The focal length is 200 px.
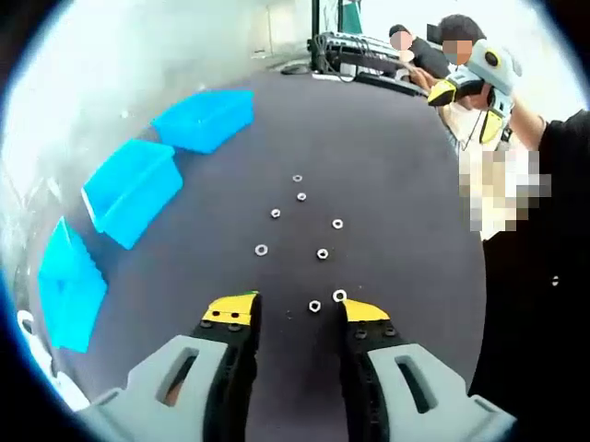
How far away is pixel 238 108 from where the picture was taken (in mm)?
250

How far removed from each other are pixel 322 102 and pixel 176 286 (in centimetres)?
37.7

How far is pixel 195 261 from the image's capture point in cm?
14.5

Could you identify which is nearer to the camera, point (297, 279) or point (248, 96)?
point (297, 279)

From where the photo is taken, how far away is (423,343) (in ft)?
0.324

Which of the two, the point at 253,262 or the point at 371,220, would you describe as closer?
the point at 253,262

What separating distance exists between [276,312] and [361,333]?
0.237 feet

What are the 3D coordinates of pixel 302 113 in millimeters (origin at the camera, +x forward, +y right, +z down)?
(306, 3, -168)

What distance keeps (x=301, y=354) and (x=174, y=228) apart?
161 mm

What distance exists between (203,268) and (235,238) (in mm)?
38

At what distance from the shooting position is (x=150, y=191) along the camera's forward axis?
0.161 metres

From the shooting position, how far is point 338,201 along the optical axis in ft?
0.601

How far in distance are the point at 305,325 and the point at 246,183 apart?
0.488 ft

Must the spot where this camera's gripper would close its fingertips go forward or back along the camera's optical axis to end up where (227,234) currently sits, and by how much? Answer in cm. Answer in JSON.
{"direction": "forward", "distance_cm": 3.8}

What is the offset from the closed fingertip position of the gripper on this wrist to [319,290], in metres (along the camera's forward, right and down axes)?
(0.008, 0.016, 0.006)

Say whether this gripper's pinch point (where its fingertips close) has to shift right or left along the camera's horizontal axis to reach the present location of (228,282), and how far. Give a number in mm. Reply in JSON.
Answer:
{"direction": "left", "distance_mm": 53}

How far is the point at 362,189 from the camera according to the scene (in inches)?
7.59

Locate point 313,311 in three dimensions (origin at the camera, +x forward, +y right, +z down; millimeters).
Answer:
(123, 9, 69)

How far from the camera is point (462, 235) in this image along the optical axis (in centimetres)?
15.4

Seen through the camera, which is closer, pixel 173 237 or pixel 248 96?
pixel 173 237

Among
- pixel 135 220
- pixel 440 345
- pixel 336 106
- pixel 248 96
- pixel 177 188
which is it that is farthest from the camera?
pixel 336 106

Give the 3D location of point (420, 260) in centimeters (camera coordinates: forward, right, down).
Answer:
(14.2, 10.3, 4.1)

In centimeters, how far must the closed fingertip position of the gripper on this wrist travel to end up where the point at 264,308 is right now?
2.9

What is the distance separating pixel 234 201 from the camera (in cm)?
18.6

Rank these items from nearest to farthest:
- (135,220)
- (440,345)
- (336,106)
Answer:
(440,345) → (135,220) → (336,106)

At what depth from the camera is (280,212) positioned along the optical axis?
0.580 ft

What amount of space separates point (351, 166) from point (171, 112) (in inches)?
12.79
